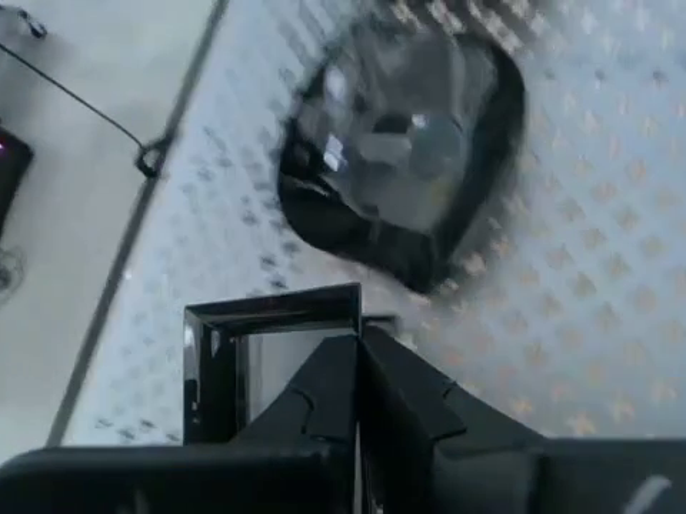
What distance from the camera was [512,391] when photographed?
0.473ft

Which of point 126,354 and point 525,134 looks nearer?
point 525,134

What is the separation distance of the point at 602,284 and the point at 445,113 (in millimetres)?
70

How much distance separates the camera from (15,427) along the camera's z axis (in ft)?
4.919

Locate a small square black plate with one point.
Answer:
(267, 363)

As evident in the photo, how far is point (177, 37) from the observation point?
68.62 inches

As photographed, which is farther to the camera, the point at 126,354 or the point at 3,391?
the point at 3,391

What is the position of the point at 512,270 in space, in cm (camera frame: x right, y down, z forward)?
(5.4, 0.4, 15.4)

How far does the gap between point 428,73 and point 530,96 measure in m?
0.042

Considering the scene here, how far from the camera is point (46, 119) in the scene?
6.285 feet

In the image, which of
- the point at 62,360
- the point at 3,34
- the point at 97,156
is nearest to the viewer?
the point at 62,360

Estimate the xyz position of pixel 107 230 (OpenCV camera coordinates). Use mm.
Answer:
(-840, -95, 1589)

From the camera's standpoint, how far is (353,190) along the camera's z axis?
0.492 feet

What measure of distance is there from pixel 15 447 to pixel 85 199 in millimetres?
906

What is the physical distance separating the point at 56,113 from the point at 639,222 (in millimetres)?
2285

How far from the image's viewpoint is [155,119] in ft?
5.467

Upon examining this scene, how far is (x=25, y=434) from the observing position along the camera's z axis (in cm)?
147.3

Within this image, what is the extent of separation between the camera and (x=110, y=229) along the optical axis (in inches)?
62.56
